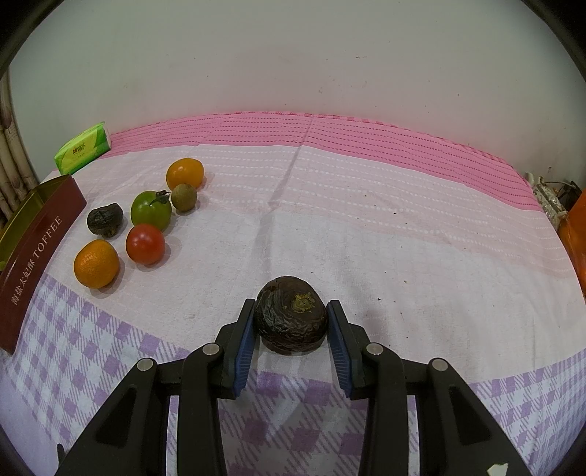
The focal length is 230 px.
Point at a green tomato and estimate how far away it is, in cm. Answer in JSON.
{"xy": [151, 211], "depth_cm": 14.6}
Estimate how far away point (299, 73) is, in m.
0.298
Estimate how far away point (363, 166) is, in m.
0.233
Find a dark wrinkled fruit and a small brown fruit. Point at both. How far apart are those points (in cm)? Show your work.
Dark wrinkled fruit: pixel (291, 313), depth ≈ 10.2 cm
Small brown fruit: pixel (184, 197), depth ≈ 16.7 cm
Gap in the image plane ≈ 11.4 cm
Depth gap = 16.7 - 10.2 = 6.5 cm
Distance = sqrt(gap in the image plane^2 + depth gap^2) = sqrt(11.4^2 + 6.5^2) = 13.1 cm
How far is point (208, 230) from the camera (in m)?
0.167
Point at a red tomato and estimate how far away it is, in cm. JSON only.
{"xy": [145, 244], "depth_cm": 13.1}
